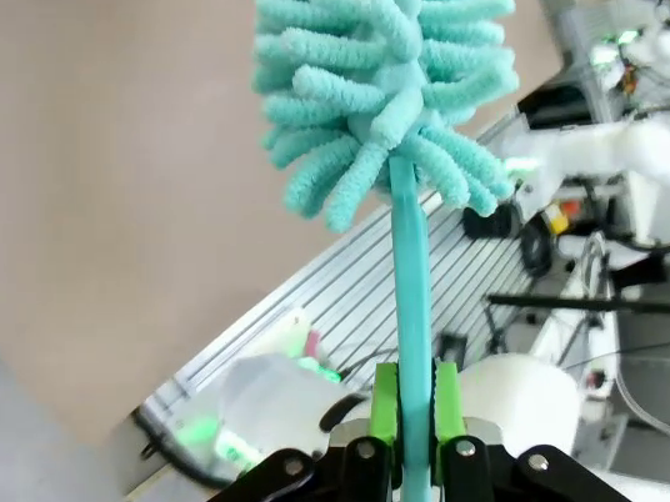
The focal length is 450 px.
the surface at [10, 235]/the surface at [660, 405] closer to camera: The surface at [10, 235]
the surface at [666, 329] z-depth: 299.8 centimeters
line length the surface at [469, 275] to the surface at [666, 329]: 326.4 centimeters
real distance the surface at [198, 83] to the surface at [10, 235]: 21.2 centimeters
